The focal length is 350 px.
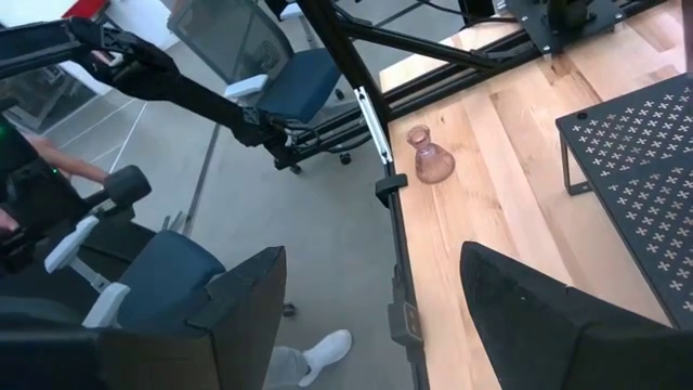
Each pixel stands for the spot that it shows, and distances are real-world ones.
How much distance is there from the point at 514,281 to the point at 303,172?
2068mm

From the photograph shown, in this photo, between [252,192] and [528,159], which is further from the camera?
[252,192]

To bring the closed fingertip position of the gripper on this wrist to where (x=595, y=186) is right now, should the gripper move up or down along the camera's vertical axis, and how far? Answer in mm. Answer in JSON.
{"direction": "up", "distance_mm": 28}

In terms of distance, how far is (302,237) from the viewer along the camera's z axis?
1.83m

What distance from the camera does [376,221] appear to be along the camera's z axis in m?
1.65

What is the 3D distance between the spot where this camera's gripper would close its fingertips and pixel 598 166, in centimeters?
33.3

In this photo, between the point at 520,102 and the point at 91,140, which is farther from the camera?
the point at 91,140

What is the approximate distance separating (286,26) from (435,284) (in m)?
2.25

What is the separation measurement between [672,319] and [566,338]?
28.8 cm

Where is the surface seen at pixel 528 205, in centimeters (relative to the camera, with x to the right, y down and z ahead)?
(26.2, 1.2, 49.4)

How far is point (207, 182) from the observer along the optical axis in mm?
2647

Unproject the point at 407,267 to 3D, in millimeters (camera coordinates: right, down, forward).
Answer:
(98, 108, 538)

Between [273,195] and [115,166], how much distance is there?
9.006 feet

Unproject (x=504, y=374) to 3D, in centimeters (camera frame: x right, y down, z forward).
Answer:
(3.8, 4.2, 8.2)

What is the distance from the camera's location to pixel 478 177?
1.838 ft

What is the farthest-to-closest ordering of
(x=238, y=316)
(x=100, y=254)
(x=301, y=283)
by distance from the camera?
(x=100, y=254)
(x=301, y=283)
(x=238, y=316)

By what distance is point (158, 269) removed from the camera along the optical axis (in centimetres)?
137.7

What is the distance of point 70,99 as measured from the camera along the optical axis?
5168mm

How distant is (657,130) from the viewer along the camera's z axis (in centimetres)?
32.9

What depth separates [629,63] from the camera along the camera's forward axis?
1.745 ft

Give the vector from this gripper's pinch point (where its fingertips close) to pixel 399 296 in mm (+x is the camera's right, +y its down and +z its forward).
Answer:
(65, 118, 372)

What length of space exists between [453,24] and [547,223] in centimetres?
210.8

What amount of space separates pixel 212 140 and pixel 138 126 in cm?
192.9

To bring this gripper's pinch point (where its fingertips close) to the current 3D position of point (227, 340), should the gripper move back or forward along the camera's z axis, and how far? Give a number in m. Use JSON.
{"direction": "back", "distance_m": 0.044}

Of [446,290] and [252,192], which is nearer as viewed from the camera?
[446,290]

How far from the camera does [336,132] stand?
0.80 meters

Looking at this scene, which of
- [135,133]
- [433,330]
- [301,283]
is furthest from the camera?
[135,133]
